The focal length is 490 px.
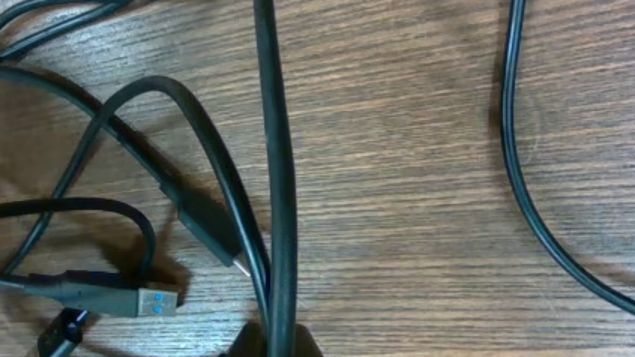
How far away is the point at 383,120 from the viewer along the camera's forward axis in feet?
0.453

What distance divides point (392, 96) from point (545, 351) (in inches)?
3.33

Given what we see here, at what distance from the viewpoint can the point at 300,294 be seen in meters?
0.155

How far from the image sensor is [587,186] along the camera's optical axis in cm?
13.2

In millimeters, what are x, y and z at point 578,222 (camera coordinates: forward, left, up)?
(134, -69, -12)

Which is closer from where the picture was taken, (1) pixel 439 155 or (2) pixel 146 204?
(1) pixel 439 155

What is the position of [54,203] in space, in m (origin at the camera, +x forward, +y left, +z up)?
(0.158, 0.089, -0.008)

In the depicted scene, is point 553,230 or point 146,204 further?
point 146,204

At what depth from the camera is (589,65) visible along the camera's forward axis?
0.411 ft

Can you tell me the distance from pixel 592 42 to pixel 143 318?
161mm

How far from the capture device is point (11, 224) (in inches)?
6.77

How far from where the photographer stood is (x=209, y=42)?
0.142 meters

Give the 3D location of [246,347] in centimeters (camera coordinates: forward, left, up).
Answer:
(8.0, 1.2, -2.8)

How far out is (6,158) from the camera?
166mm

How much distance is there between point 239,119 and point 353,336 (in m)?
0.077

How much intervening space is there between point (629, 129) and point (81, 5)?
160 mm

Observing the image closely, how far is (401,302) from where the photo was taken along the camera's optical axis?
149 millimetres

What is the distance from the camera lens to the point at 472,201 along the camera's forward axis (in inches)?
5.46

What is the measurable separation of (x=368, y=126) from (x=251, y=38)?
42 mm

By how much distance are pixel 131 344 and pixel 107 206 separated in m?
0.054

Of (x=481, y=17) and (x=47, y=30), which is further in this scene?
(x=47, y=30)
